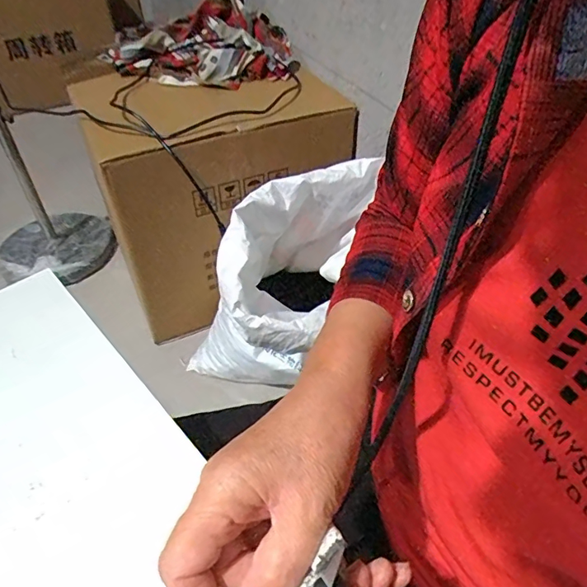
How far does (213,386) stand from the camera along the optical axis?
1.10 meters

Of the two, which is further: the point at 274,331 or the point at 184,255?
the point at 184,255

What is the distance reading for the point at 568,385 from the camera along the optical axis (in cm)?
21.5

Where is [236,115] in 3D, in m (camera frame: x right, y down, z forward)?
(-0.106, -0.330, 0.884)

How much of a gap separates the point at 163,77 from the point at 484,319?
0.96 m

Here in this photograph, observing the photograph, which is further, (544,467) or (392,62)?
(392,62)

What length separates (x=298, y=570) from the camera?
21.6 centimetres

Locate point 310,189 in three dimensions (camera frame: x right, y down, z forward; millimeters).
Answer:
(26, -163, 748)

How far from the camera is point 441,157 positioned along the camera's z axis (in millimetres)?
261

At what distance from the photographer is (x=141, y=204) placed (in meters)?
0.86

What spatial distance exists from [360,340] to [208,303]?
856 millimetres

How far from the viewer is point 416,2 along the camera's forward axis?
733 millimetres

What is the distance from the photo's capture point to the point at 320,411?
245 millimetres

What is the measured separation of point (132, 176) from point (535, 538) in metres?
0.76

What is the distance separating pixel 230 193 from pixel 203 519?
790 millimetres

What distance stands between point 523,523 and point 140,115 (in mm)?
867

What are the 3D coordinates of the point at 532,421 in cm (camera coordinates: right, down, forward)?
(11.6, 6.2, 23.2)

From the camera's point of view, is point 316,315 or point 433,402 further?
point 316,315

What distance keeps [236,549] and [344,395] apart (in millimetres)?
93

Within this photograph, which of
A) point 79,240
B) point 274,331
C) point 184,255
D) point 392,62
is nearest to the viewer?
point 274,331

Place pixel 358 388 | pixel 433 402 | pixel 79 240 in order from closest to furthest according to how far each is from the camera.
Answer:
pixel 358 388 < pixel 433 402 < pixel 79 240

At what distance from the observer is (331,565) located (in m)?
0.21

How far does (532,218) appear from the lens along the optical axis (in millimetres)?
211
